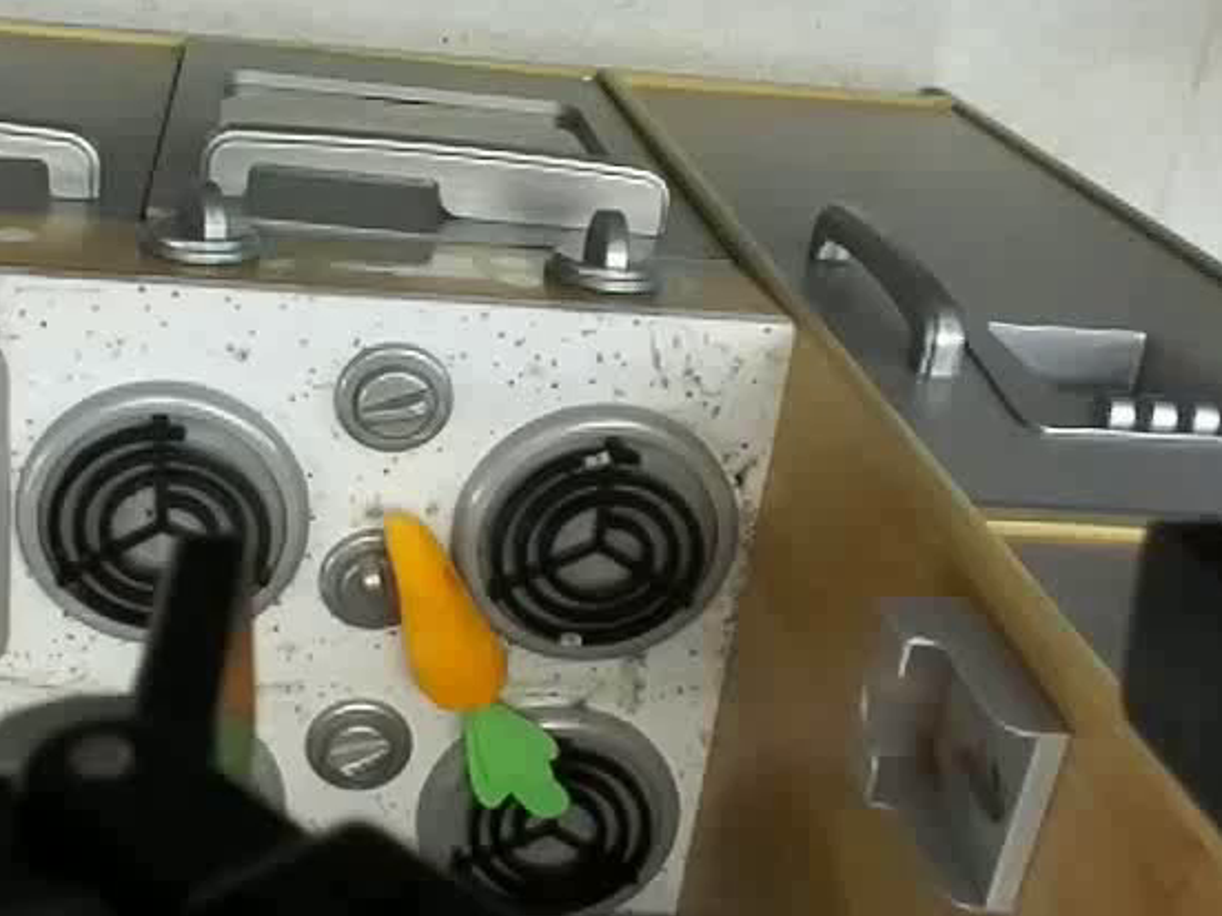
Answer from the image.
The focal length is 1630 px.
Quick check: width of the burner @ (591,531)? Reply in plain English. The width of the burner @ (591,531) is 12.6cm.
